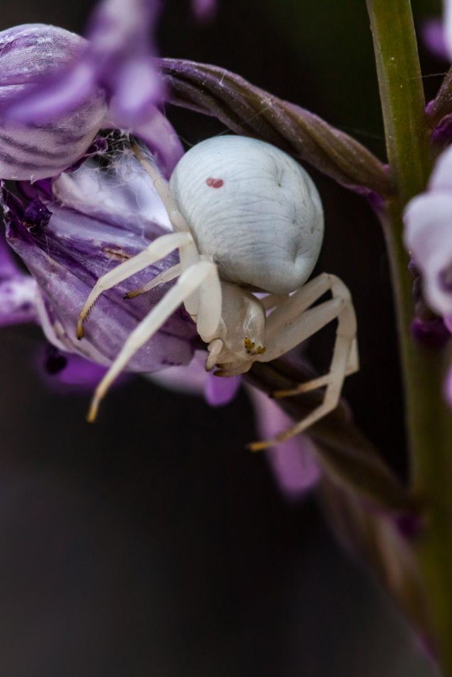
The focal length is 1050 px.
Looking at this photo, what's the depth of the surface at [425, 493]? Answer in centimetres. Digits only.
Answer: 6.3
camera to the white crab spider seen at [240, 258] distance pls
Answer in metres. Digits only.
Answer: 0.046
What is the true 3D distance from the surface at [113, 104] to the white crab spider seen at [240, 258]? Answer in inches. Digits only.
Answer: 0.4
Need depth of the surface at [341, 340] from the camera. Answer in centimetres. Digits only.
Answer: 5.2
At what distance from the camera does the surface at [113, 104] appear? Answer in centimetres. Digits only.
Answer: 4.6
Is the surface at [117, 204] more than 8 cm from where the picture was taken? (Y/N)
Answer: N
